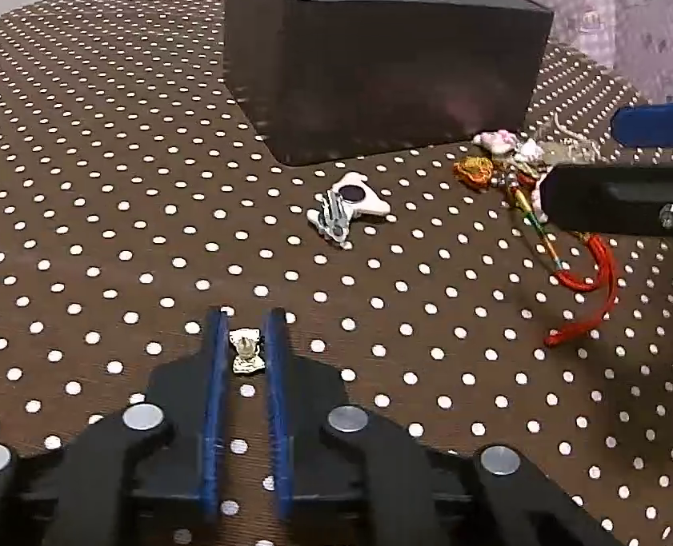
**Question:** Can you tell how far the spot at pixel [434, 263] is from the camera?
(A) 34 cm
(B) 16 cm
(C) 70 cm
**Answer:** B

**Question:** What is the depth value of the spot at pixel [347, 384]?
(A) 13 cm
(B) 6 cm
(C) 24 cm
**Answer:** A

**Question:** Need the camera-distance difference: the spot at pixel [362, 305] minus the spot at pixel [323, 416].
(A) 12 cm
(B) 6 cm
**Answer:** B

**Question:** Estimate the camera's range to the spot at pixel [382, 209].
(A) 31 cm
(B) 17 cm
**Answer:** B

